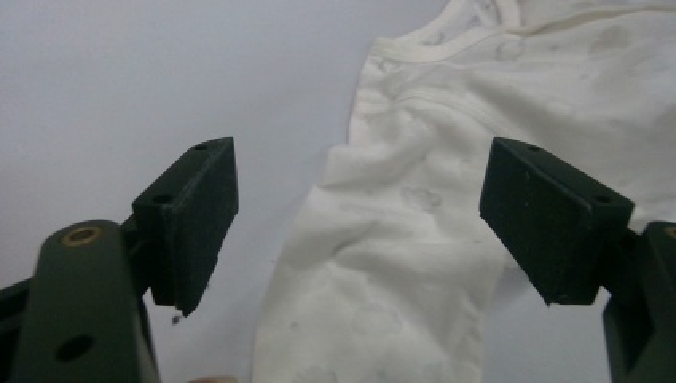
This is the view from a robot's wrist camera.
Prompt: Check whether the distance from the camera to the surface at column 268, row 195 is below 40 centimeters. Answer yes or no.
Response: yes

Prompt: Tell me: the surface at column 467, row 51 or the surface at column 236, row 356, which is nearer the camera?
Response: Should be the surface at column 236, row 356.

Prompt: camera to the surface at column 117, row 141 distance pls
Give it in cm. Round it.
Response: That's 18 centimeters.

